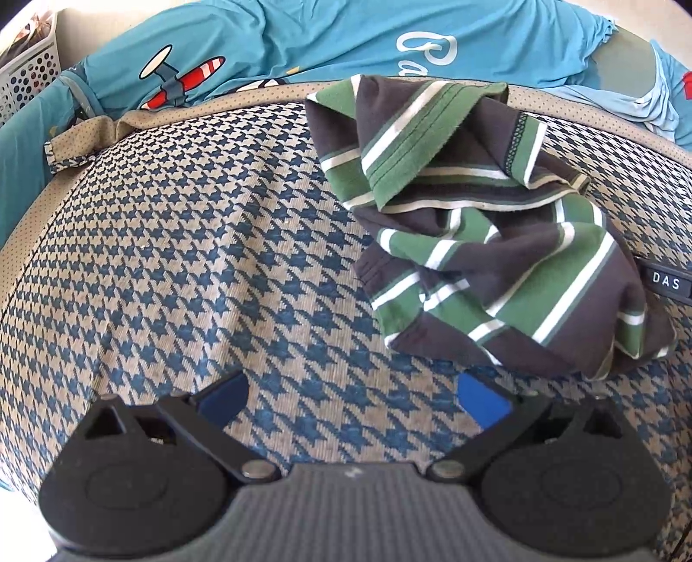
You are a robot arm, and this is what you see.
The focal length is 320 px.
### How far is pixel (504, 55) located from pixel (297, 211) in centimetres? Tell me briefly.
34.5 centimetres or so.

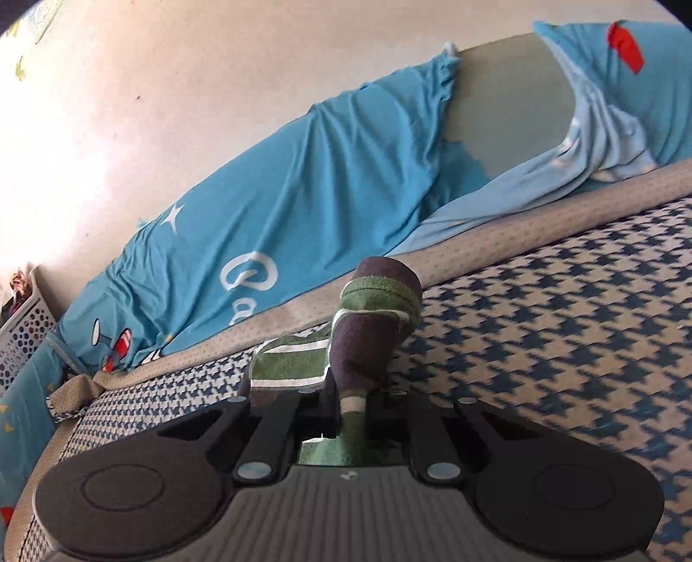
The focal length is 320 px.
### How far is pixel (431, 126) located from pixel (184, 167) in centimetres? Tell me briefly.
33.2 centimetres or so.

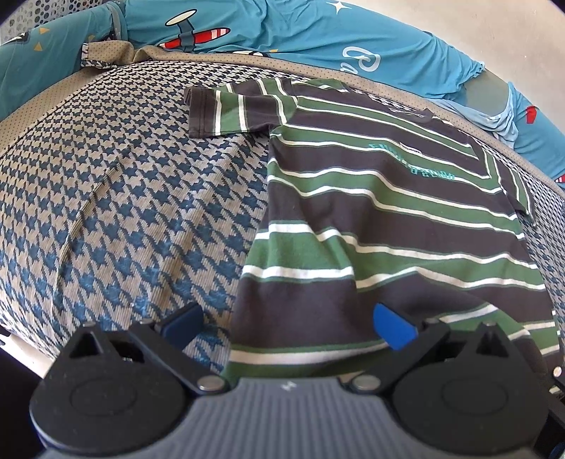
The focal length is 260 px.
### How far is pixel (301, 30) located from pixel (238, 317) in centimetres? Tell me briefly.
52.9 centimetres or so.

